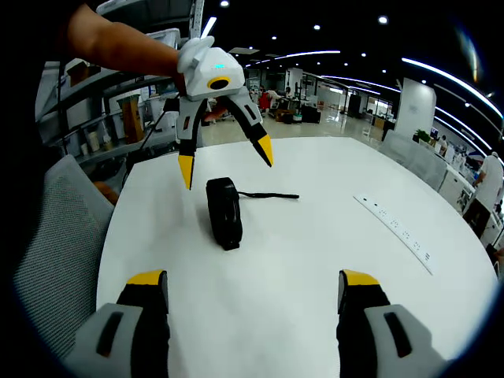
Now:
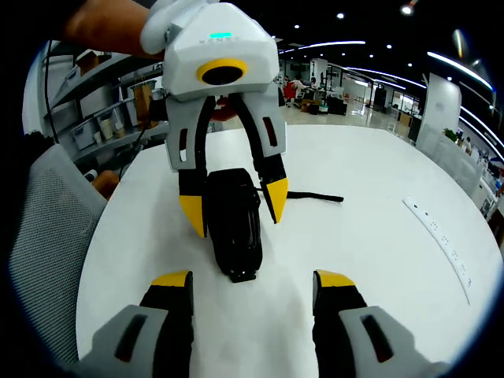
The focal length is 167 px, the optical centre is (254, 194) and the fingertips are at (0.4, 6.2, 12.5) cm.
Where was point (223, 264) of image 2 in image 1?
[218, 238]
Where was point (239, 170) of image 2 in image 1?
[224, 178]
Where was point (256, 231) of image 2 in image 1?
[238, 214]
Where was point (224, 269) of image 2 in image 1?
[218, 240]
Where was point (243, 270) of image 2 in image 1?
[231, 240]
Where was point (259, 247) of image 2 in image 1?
[240, 225]
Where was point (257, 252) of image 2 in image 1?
[239, 227]
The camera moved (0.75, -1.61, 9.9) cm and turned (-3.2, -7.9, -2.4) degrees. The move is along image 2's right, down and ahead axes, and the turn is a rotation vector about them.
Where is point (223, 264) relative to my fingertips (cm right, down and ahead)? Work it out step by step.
Same point in image 1: (218, 238)
Lens distortion: small
With the camera's turn undone = (218, 238) rotated by (3.2, 7.9, 2.4) degrees = (240, 226)
Shift in y = 226 - 264 = -38 px
Pixels from centre = 226 - 194 = 32 px
Depth = (focal length · move down - pixels from centre · move ahead) / shift = (167 · (-1.61) - 32 · 9.9) / (-38) = (-268.87 - 316.8) / (-38) = -585.67 / (-38) = 15.4 cm
Right of the camera ≈ -3.1 cm
Down from the camera ≈ 6.9 cm
Offset = (right, down, depth) - fingertips = (-3.1, 6.9, 15.4) - (0.4, 6.2, 12.5) = (-3.5, 0.7, 2.9) cm
Would the fingertips close on that exact spot? no
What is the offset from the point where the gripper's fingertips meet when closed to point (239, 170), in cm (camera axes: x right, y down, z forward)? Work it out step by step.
Same point in image 1: (224, 178)
Lens distortion: small
With the camera's turn undone = (224, 178) rotated by (3.2, 7.9, 2.4) degrees = (248, 168)
Shift in x = 248 - 239 = 9 px, too small to triangulate
Depth ≈ 15.0 cm
Right of the camera = (x - centre x) · depth / focal length = (239 - 254) · 15.0 / 167 = -1.3 cm
Down from the camera = (y - centre y) · depth / focal length = (170 - 194) · 15.0 / 167 = -2.2 cm
Offset = (right, down, depth) - fingertips = (-1.3, -2.2, 15.0) - (0.4, 6.2, 12.5) = (-1.7, -8.4, 2.5) cm
Would the fingertips close on that exact spot? no
